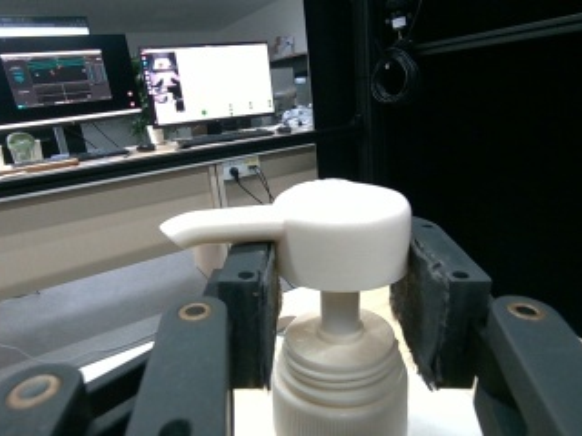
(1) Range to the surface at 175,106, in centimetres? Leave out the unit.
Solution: 180.6
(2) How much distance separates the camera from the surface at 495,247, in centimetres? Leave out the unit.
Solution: 121.0
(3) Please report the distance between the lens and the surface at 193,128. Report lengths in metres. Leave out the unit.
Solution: 1.894
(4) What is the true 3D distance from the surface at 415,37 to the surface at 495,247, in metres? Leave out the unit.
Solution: 0.711
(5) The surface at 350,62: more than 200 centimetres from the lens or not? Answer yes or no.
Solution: no
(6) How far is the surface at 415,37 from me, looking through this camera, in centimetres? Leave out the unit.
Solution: 123.1
